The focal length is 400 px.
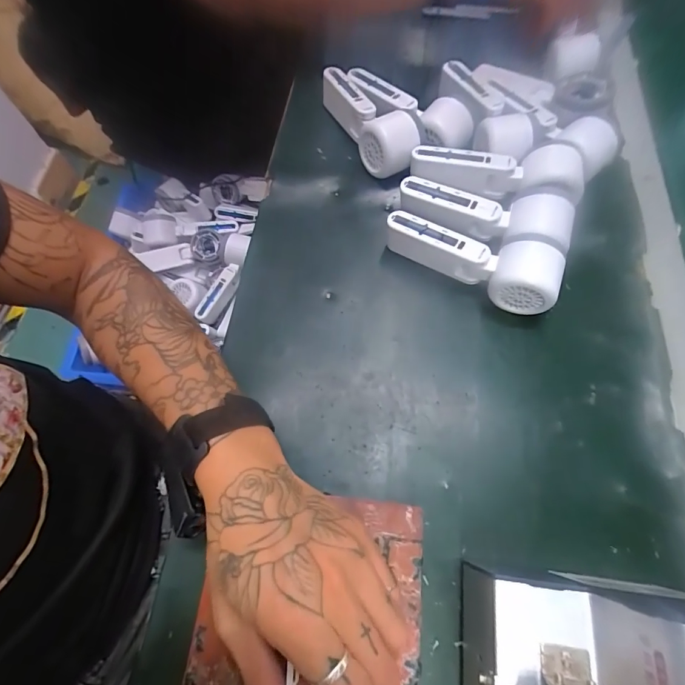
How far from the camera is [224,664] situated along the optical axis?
250 millimetres

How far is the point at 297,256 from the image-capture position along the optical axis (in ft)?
1.341

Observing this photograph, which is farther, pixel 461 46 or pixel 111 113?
pixel 111 113

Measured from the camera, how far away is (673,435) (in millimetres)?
325

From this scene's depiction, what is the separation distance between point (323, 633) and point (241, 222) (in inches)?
25.79

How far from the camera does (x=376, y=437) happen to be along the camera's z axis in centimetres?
34.1

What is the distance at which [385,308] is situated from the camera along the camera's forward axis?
38.9 centimetres

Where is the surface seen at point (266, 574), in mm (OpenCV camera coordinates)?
(-39, 120, 204)

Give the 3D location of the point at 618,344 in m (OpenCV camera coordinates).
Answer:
(0.251, 0.001, 0.359)

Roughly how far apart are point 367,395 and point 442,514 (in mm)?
114

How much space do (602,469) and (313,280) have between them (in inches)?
11.97

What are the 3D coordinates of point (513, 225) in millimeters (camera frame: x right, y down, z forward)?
(179, -122, 414)

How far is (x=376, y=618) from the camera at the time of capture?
206 millimetres

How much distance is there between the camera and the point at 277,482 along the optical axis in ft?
0.820

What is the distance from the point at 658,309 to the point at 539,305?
121 mm

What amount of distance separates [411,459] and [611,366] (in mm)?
198

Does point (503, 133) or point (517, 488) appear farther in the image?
point (503, 133)

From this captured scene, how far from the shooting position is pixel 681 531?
298 mm

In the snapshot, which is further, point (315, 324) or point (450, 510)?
point (315, 324)

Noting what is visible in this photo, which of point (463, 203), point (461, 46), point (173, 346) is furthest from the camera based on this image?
point (461, 46)

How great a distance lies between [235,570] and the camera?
0.691ft

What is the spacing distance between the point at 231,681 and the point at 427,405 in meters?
0.236

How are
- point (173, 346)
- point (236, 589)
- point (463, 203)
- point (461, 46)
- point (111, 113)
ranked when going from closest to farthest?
point (236, 589)
point (173, 346)
point (463, 203)
point (461, 46)
point (111, 113)
